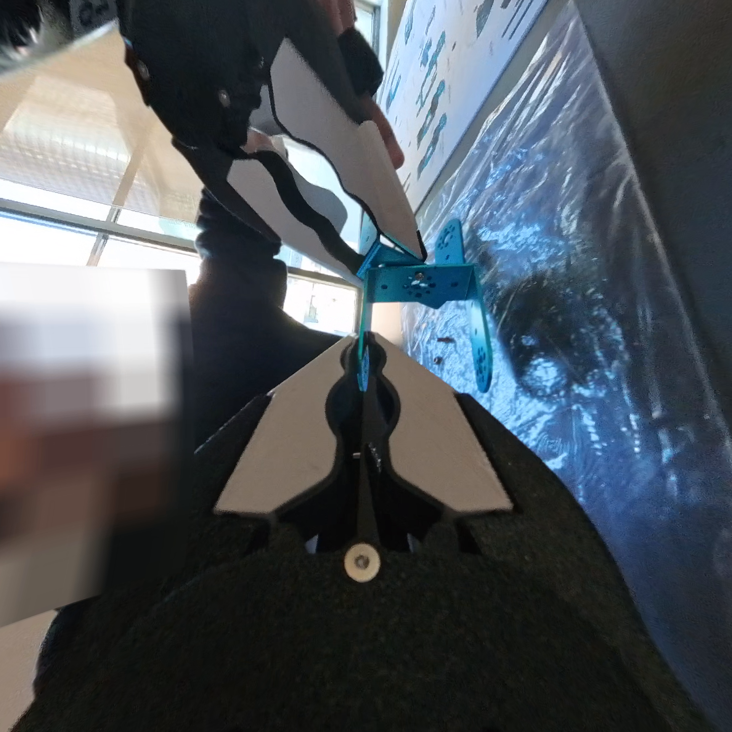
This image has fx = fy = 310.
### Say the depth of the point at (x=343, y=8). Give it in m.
0.159 m

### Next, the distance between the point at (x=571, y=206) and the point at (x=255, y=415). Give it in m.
0.142 m

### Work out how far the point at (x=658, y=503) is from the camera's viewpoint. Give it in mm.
82 mm

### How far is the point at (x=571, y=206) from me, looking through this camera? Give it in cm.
12.2 cm

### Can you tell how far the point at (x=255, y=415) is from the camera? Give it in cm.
8.7 cm

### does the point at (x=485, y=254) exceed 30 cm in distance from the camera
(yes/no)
no

